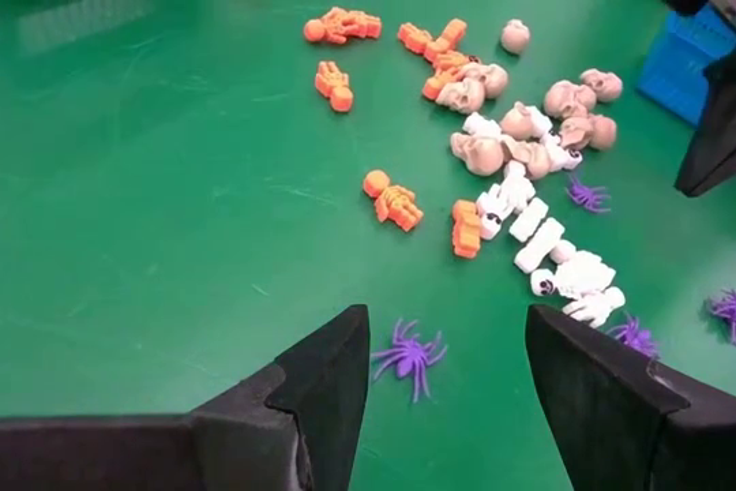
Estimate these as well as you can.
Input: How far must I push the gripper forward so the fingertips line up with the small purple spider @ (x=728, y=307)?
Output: Still 14.2 centimetres.
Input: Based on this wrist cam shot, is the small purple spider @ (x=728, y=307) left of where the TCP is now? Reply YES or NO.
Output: NO
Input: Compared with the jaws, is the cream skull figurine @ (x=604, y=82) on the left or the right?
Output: The cream skull figurine @ (x=604, y=82)? right.
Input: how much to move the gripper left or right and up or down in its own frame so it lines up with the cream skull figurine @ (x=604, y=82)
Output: It's 13.4 centimetres to the right and 5.9 centimetres up.
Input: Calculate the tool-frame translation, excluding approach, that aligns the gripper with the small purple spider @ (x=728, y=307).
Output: To line the gripper up with the small purple spider @ (x=728, y=307) in its own frame, it should move 18.6 centimetres to the right and 7.0 centimetres down.
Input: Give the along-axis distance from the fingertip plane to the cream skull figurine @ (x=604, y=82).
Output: Roughly 24.8 centimetres.
